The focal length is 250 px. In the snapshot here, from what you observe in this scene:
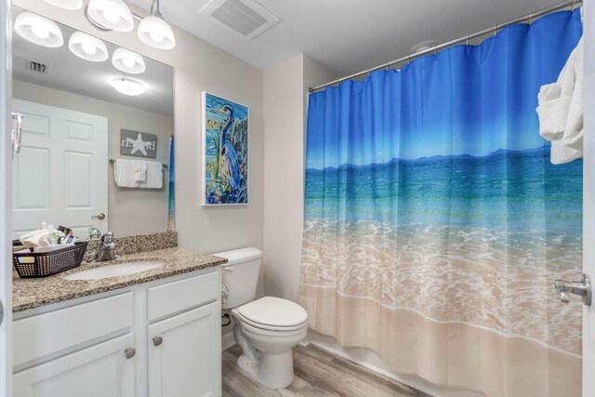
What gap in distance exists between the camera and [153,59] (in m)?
1.60

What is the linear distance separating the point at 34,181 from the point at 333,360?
208cm

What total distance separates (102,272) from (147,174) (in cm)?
62

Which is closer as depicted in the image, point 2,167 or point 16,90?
point 2,167

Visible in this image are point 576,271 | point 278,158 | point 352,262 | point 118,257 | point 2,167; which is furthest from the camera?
point 278,158

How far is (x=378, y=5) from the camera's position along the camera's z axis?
149 centimetres

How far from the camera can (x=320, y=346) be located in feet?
6.60

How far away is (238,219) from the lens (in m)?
2.08

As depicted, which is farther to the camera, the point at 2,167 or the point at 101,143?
the point at 101,143

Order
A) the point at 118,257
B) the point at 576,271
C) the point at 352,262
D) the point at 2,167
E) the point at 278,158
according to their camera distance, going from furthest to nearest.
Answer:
the point at 278,158, the point at 352,262, the point at 118,257, the point at 576,271, the point at 2,167

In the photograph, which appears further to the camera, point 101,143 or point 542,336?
point 101,143

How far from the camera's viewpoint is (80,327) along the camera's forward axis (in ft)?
3.04

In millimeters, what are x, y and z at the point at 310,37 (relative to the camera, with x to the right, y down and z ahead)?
(90, -1149, 1794)

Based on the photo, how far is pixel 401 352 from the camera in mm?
1566

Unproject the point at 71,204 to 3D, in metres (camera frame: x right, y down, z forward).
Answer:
(-1.18, 0.03, 1.31)

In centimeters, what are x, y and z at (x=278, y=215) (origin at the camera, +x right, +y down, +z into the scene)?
(-17, 15, 220)

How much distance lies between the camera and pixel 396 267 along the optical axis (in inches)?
62.0

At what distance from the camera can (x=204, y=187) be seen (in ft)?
5.98

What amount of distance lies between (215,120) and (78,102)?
771 millimetres

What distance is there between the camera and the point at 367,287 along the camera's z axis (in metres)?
1.75

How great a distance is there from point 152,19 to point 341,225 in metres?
1.65

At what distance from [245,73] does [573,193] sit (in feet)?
7.24

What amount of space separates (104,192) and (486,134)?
212cm
